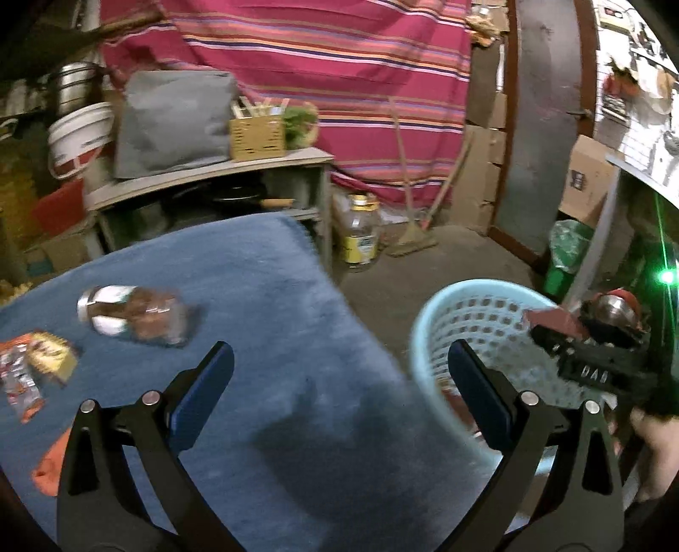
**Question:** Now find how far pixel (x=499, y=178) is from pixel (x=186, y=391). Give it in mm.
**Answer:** About 1705 mm, straight-line.

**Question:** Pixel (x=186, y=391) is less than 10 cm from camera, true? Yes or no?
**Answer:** Yes

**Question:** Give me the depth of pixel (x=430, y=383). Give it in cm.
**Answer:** I'd say 18.4 cm.

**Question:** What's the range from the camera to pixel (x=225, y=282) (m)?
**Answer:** Pixel (x=225, y=282) sits about 0.292 m away.

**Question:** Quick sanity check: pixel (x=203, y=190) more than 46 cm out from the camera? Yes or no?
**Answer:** Yes

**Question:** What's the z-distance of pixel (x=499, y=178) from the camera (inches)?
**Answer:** Close to 51.4 in.

